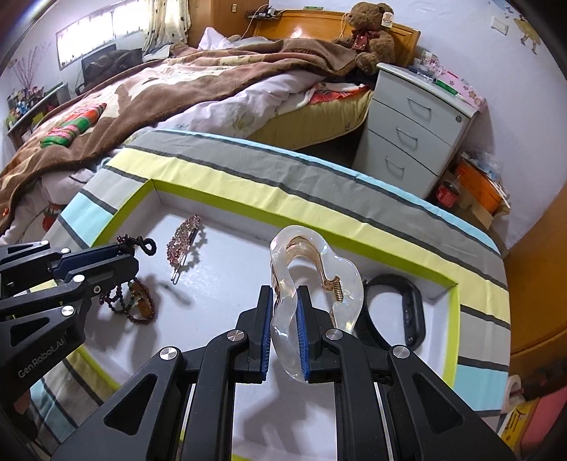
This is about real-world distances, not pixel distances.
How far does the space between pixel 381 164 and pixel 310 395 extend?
94.8cm

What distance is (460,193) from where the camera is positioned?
72.1cm

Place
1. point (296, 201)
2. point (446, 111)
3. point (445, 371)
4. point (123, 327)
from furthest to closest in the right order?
point (446, 111) → point (296, 201) → point (123, 327) → point (445, 371)

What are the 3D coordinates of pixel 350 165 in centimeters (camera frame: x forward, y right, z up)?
(103.8, 35.2, 37.3)

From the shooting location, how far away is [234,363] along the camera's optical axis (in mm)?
64

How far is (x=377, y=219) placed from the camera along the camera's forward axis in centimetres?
19.9

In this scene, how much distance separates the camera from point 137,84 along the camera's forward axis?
0.606m

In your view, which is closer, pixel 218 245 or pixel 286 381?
pixel 286 381

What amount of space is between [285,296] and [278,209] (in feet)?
0.359

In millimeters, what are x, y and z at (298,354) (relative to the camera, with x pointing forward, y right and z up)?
(87, 7, -51)

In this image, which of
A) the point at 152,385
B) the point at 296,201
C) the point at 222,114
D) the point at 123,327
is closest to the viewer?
the point at 152,385

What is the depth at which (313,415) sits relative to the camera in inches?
4.07

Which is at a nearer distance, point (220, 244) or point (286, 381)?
point (286, 381)

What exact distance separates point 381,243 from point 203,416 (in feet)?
0.616

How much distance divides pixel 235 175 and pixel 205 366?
196 mm

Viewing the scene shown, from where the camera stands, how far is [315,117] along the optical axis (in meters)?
0.669

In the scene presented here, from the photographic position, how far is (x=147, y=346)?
0.118 m

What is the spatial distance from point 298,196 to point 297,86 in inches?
23.70

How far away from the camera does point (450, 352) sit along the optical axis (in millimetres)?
102

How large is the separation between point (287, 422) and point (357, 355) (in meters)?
0.087

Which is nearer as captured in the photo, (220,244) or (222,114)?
(220,244)

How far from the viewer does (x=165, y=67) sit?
2.923 feet

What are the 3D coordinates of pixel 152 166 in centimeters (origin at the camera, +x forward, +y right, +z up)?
(22.8, -16.2, 8.9)
